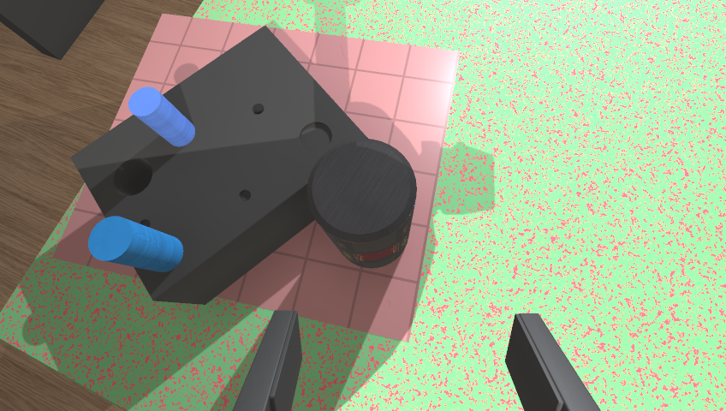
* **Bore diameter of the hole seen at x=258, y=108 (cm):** 1.0
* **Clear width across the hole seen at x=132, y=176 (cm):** 3.1
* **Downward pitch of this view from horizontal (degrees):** 72
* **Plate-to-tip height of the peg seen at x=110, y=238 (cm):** 5.4
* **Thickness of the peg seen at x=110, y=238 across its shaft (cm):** 2.6
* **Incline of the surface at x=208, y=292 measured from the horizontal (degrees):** 90
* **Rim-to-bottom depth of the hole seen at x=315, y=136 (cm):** 0.3
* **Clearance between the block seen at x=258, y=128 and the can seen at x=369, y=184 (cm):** 0.9
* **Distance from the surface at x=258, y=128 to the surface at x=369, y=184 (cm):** 12.0
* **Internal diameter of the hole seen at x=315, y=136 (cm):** 2.5
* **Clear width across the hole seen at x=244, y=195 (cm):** 0.9
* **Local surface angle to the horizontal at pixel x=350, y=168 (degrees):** 0
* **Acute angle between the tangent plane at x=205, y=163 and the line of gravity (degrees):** 90
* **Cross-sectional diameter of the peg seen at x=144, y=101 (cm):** 2.3
